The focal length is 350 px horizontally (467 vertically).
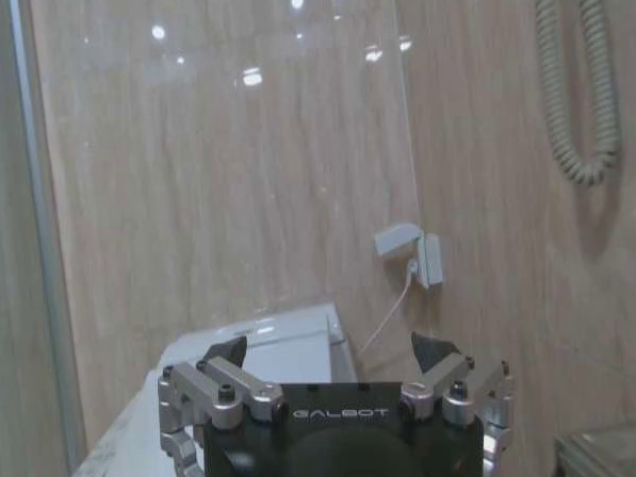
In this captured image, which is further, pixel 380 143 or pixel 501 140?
pixel 380 143

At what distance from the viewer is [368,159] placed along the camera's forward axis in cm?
99.4

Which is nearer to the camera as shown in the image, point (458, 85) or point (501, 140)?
point (501, 140)

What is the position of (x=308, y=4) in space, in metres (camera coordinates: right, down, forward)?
(-0.028, -0.515, 1.012)

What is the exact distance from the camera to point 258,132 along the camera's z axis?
1002mm

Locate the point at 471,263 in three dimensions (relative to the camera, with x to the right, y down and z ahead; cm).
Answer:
(31.7, 3.8, 71.3)

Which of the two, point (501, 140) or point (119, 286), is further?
point (119, 286)

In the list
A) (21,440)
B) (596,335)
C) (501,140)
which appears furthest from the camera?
(21,440)

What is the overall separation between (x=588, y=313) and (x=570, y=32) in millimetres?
243

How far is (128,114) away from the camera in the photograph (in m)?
1.004

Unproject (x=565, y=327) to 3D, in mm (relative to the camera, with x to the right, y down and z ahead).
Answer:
(324, 88, 450)

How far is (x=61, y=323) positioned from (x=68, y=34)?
63.2cm

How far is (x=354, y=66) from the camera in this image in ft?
3.303

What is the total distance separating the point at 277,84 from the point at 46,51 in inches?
26.99

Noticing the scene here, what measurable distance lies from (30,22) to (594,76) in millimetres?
1340

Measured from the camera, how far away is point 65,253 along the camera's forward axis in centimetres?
98.5

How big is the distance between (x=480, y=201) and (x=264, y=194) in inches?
22.80

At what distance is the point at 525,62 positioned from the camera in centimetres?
47.1

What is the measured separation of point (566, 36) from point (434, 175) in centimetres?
46.6

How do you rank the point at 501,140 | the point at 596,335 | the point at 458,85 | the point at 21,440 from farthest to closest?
1. the point at 21,440
2. the point at 458,85
3. the point at 501,140
4. the point at 596,335

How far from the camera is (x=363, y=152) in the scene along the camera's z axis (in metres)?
0.995

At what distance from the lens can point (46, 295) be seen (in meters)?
0.963

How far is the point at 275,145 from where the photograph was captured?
1.000m
